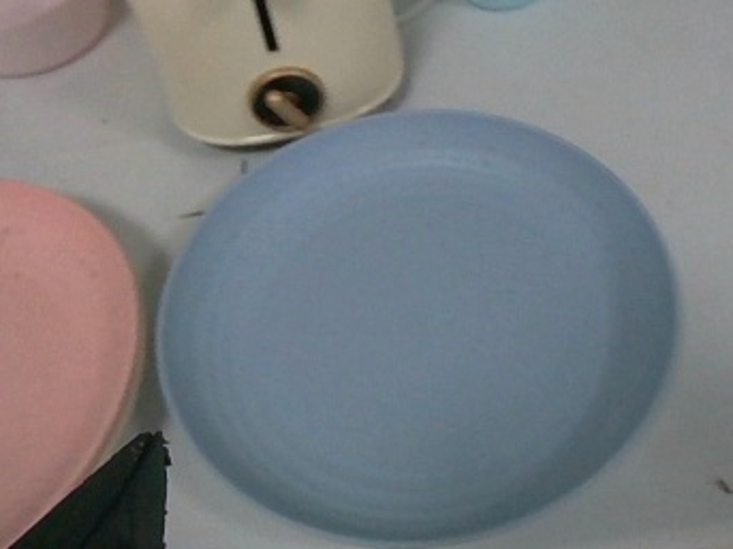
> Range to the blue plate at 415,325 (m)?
0.386 m
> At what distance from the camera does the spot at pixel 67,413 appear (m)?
0.375 m
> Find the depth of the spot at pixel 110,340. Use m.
0.386 m
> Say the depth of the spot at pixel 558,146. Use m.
0.411 m
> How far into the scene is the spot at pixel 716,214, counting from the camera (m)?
0.409 m
